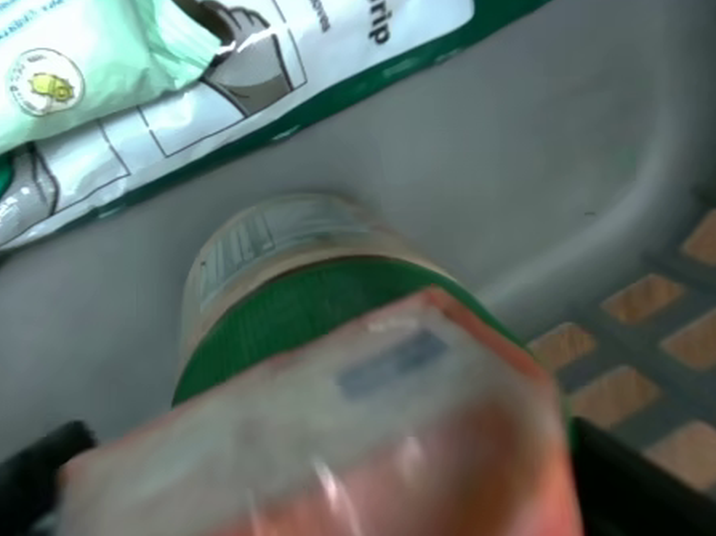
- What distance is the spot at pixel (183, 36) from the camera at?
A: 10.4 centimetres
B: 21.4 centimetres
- A: 10.4 centimetres
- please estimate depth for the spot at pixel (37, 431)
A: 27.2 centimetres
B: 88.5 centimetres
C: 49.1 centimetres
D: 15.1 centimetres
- D: 15.1 centimetres
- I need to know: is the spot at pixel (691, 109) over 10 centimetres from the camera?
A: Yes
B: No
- A: Yes
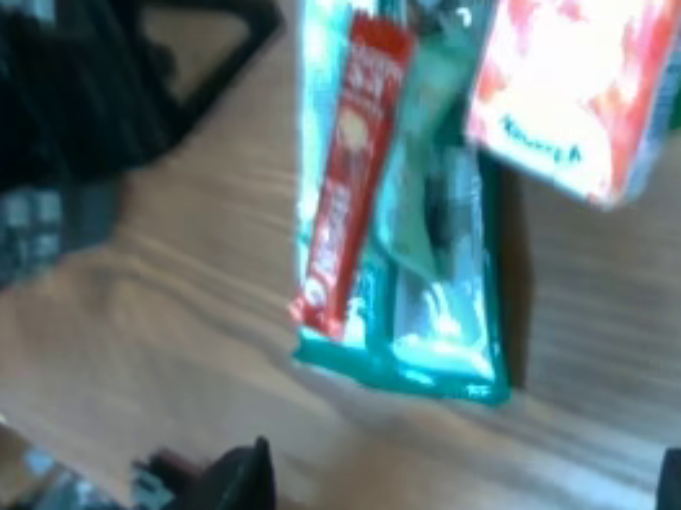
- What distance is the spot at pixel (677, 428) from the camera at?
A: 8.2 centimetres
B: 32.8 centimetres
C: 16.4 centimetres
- B: 32.8 centimetres
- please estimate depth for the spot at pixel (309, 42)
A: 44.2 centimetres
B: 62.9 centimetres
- A: 44.2 centimetres
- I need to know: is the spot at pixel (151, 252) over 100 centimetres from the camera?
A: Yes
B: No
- B: No
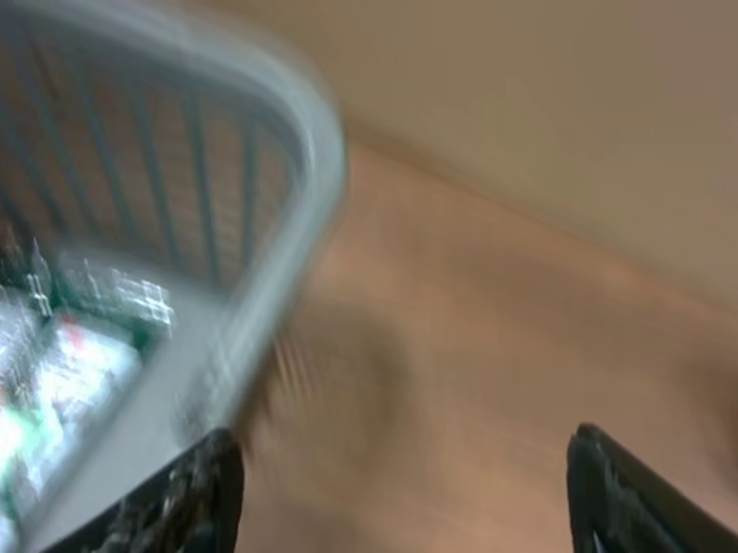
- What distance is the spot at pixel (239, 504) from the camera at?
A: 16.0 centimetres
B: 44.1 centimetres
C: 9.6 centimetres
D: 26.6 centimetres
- C: 9.6 centimetres
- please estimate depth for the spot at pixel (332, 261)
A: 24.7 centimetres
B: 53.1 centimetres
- B: 53.1 centimetres
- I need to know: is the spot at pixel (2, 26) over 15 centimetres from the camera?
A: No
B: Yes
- B: Yes
